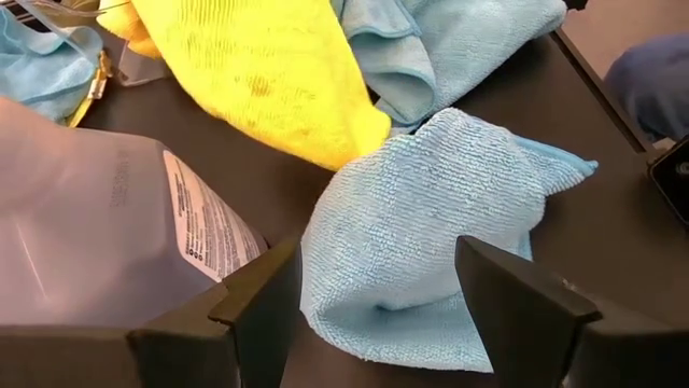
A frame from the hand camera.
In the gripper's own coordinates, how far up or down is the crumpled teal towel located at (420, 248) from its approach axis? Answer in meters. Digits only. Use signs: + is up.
-0.021
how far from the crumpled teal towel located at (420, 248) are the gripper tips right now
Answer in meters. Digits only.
0.056
